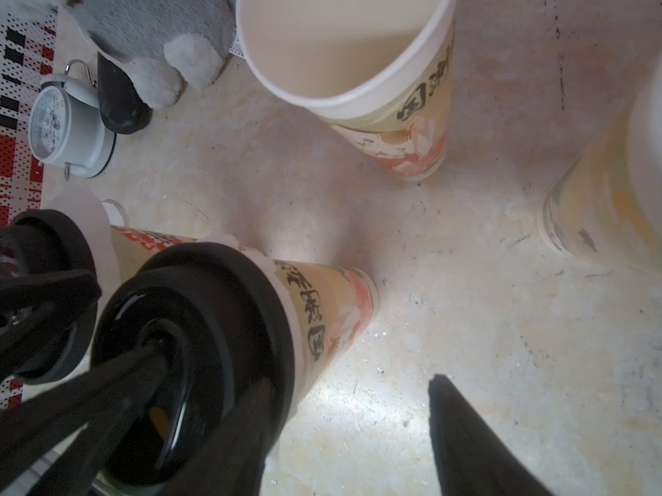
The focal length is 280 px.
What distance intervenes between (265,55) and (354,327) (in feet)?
0.497

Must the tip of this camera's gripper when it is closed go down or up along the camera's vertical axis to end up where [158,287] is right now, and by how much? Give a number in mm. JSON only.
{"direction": "up", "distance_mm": 37}

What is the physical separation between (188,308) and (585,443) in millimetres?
276

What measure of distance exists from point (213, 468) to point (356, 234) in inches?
8.79

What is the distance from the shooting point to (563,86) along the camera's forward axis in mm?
204

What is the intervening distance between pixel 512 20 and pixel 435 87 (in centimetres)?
18.5

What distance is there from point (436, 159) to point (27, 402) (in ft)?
0.778

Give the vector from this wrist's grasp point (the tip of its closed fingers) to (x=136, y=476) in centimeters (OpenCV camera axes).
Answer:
(-7.1, 2.1, 0.1)

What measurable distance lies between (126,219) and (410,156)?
16.63 inches

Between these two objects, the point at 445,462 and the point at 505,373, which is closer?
the point at 445,462

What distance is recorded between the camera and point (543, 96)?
0.687 ft

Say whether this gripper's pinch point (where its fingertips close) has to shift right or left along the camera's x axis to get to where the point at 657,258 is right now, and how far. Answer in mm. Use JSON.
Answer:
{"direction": "right", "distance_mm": 100}

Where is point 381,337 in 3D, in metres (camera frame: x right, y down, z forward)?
(0.049, 0.078, 0.259)

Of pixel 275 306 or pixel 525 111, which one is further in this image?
pixel 525 111

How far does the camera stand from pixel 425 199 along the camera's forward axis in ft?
0.807

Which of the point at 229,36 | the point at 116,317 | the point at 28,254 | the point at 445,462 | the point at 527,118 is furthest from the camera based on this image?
the point at 229,36

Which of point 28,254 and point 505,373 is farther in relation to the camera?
point 505,373

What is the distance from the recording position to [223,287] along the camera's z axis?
98mm

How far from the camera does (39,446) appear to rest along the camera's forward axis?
7.5 centimetres

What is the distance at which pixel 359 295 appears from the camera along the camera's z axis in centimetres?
20.9

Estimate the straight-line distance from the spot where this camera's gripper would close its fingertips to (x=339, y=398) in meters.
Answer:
0.199

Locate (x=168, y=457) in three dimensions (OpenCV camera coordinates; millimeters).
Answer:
(-54, 65, 97)

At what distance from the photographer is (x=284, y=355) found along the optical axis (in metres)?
0.096

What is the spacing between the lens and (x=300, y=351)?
10.9 cm

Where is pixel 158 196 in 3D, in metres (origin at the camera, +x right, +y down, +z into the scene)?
(-0.235, -0.066, 0.396)

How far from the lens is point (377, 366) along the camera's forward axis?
0.259m

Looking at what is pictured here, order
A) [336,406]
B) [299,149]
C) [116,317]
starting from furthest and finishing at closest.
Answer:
[299,149] → [336,406] → [116,317]
